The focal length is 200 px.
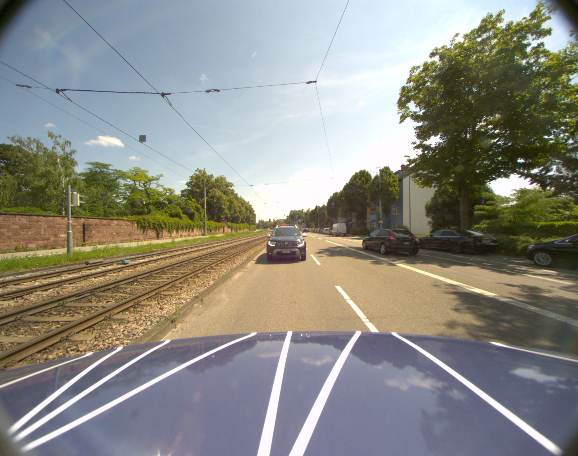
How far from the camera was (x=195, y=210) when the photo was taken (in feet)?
108

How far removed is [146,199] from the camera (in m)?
40.2

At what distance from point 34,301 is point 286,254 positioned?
7.07 m

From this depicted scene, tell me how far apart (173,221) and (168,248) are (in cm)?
1206

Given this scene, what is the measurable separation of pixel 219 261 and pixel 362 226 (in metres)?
42.3

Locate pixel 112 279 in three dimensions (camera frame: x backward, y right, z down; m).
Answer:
(-6.71, -5.88, 1.64)

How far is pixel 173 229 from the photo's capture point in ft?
82.3

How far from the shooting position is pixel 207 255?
37.7 feet

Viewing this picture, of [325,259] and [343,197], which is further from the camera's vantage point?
[343,197]

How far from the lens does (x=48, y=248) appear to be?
12161mm

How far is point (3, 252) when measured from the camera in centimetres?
1027

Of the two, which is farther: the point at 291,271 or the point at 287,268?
the point at 287,268

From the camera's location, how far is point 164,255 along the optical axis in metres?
12.4

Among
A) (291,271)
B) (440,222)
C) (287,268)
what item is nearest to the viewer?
(291,271)

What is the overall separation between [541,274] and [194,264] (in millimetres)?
13762

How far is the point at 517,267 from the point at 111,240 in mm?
25234

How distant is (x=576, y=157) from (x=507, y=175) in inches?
643

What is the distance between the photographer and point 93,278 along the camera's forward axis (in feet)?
21.1

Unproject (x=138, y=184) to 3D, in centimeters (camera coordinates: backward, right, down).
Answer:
(-3939, -2951, -890)

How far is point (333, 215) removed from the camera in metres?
63.4

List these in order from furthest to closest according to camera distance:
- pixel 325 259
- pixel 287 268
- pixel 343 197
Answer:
pixel 343 197, pixel 325 259, pixel 287 268

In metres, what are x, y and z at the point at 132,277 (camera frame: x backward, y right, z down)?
(-7.12, -5.53, 1.65)

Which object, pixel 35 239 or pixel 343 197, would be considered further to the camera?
pixel 343 197
